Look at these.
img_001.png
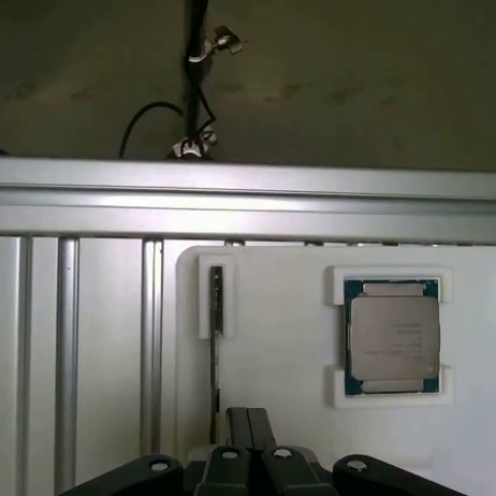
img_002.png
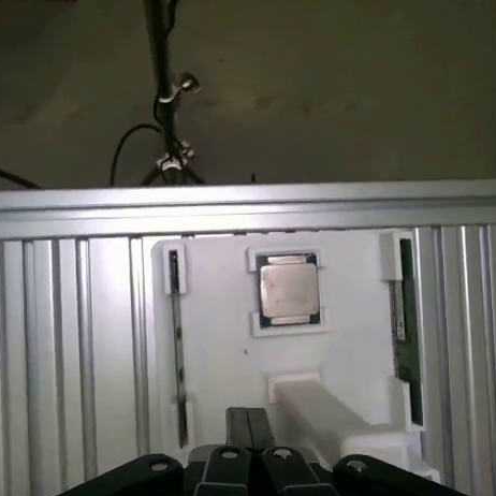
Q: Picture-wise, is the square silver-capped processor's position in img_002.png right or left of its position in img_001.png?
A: left
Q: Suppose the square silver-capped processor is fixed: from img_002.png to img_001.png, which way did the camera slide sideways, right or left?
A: left
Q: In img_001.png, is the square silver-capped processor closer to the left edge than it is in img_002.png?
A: no
